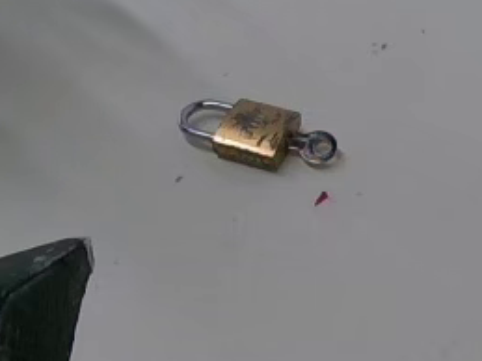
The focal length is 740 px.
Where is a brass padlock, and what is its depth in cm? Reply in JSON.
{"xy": [254, 134], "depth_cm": 24.3}
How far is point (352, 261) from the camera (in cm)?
21.6
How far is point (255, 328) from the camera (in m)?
0.20
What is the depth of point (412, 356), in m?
0.19
